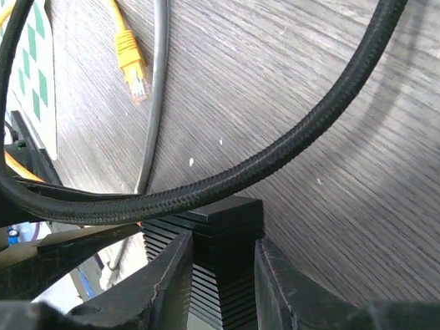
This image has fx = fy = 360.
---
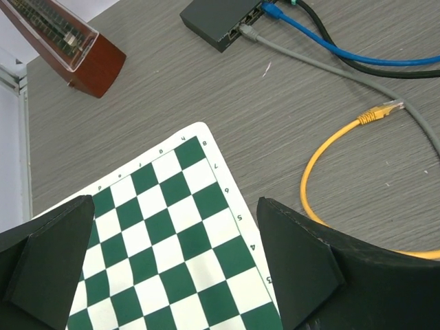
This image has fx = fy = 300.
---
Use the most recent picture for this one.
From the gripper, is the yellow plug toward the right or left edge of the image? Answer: Right
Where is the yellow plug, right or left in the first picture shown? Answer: Left
